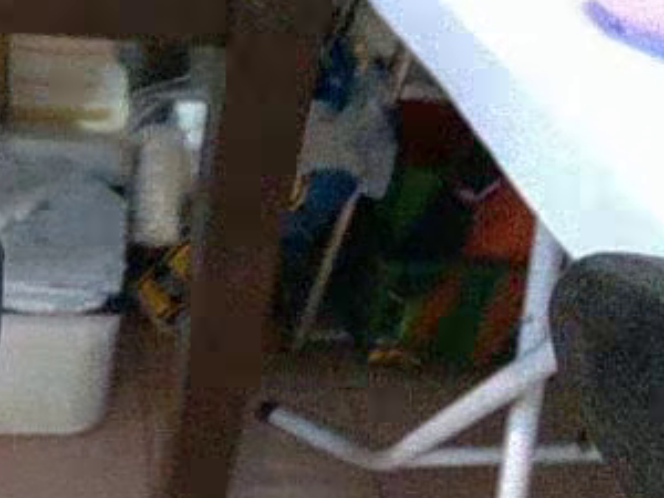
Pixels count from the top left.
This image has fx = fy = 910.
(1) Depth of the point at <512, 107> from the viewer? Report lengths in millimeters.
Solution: 395
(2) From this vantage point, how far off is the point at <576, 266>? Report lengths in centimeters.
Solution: 10.7
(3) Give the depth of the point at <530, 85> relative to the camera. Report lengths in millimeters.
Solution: 383
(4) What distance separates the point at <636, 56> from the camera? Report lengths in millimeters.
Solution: 417
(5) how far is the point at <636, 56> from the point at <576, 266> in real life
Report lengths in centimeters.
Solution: 34.0
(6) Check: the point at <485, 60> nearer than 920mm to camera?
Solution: yes
